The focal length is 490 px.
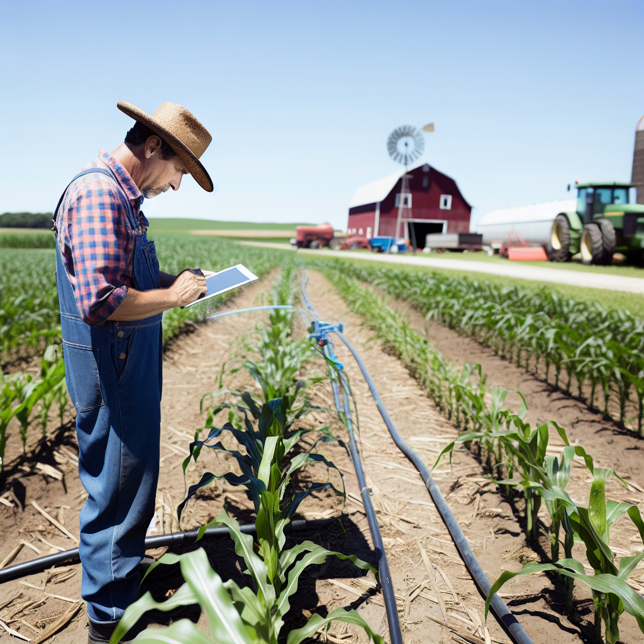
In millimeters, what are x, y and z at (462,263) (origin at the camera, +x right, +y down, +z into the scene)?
(5395, -2257, 18844)

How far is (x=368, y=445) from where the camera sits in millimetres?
3463

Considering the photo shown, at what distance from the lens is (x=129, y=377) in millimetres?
1680

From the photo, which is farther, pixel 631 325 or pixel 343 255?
pixel 343 255

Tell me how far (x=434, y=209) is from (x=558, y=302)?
2877 centimetres

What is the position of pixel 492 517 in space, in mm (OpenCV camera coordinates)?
(897, 1026, 2580)

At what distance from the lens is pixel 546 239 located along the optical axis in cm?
2039

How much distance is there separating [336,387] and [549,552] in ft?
7.05

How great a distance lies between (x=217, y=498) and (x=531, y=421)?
2.45m

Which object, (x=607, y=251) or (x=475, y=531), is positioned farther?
(x=607, y=251)

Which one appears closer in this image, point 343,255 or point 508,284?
point 508,284

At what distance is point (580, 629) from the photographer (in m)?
1.79

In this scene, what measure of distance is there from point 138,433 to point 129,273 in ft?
1.83

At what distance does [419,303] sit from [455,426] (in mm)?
4432

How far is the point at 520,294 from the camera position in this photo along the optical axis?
7.01 meters

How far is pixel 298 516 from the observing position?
252cm

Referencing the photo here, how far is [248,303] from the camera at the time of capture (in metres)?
9.55

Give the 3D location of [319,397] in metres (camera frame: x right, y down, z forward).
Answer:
(-0.02, 0.65, 4.20)

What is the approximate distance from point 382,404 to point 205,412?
1410 millimetres

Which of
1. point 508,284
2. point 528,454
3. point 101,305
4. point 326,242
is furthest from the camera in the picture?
point 326,242

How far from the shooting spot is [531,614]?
1.88 metres

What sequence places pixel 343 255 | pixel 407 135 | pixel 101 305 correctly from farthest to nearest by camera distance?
1. pixel 407 135
2. pixel 343 255
3. pixel 101 305

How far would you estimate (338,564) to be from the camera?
7.22 ft
